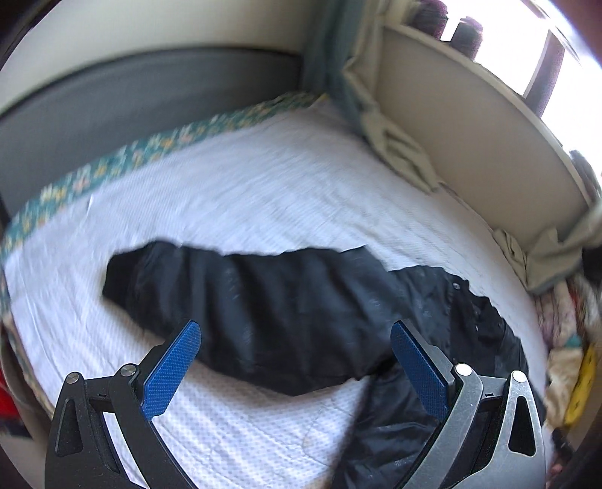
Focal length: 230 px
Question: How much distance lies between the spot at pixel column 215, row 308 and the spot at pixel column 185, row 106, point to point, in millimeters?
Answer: 531 millimeters

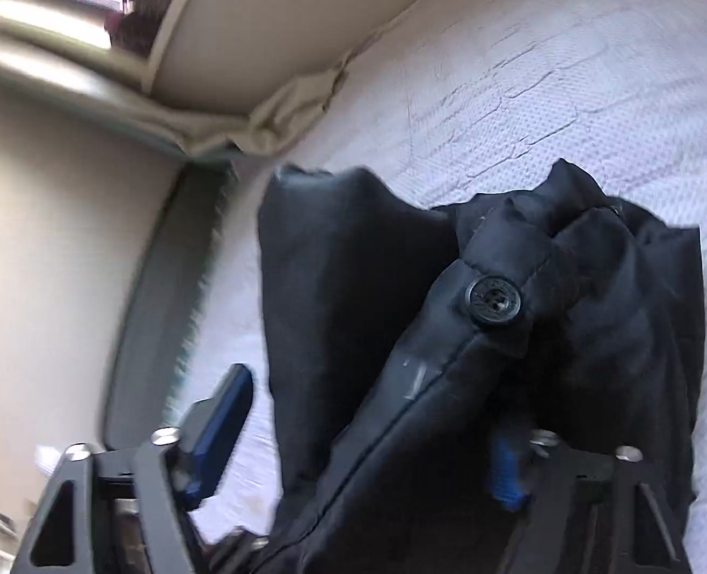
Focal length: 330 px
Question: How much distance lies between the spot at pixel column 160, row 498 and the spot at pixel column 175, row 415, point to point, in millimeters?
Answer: 983 millimeters

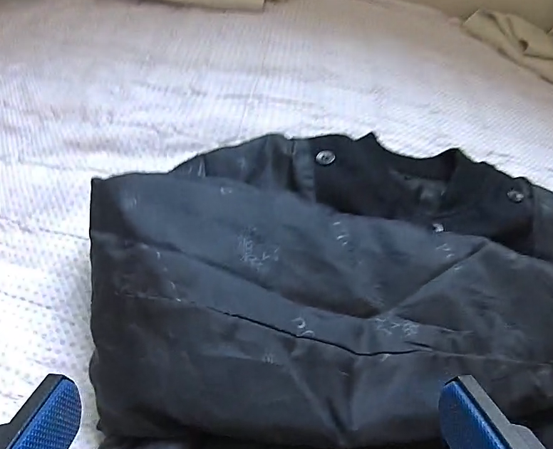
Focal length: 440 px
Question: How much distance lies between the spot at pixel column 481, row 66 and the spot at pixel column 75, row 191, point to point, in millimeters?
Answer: 627 millimeters

